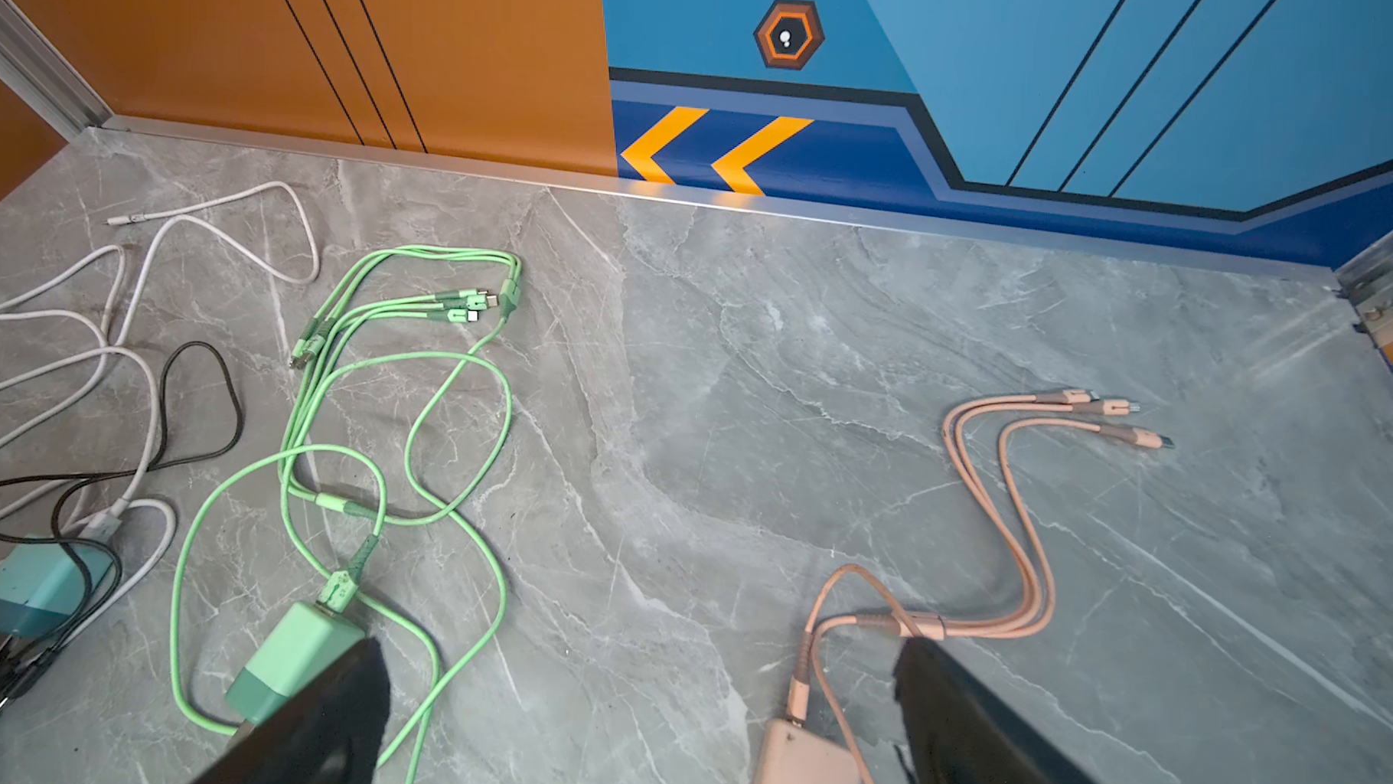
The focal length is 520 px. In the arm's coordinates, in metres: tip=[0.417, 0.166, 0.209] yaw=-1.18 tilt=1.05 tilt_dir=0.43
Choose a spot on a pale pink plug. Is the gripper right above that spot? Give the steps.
Pale pink plug: at (807, 782)
Where the gripper would land: (668, 711)
Error right in the image ≈ 0.060 m
Error up in the image ≈ -0.026 m
Image right, in the arm's axes = (cos(yaw), sin(yaw)) = (cos(-1.18), sin(-1.18)) = (0.381, -0.925)
Image up, in the arm's axes = (-sin(yaw), cos(yaw)) = (0.925, 0.381)
Move = error right × image right + error up × image up = 0.060 × (0.381, -0.925) + (-0.026) × (0.925, 0.381) = (-0.001, -0.065) m
Goal = tip + move = (0.417, 0.166) + (-0.001, -0.065) = (0.416, 0.101) m
Distance to move = √((-0.001)² + (-0.065)²) = 0.065 m
Lined up (within 0.02 m)? 0.065 ≥ 0.02, so no
